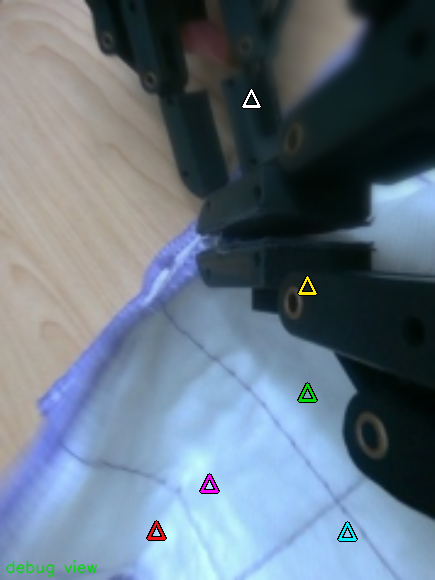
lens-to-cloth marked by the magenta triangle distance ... 5.9 in
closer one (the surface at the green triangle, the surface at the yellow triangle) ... the surface at the yellow triangle
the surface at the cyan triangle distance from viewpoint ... 4.9 in
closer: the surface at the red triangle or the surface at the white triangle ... the surface at the white triangle
